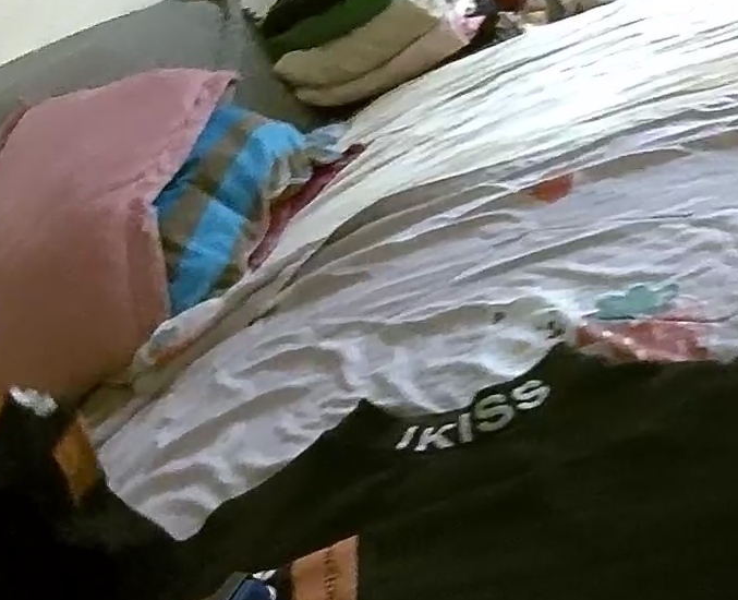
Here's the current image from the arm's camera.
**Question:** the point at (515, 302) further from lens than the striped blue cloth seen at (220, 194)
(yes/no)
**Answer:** No

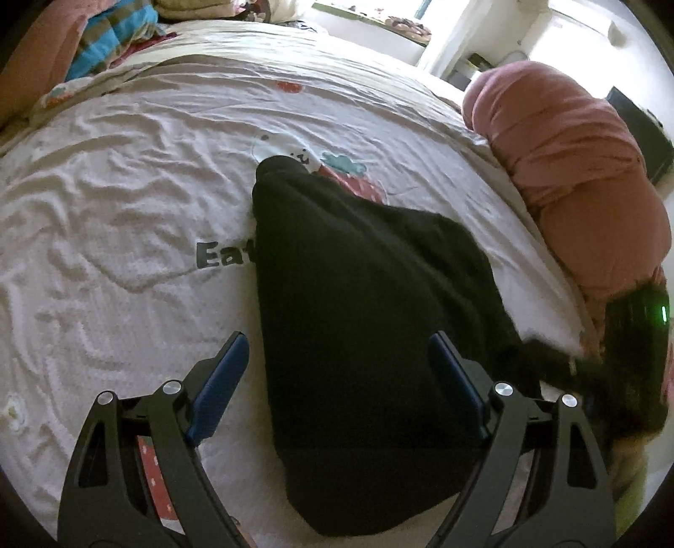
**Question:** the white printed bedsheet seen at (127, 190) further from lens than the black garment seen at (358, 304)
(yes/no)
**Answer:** Yes

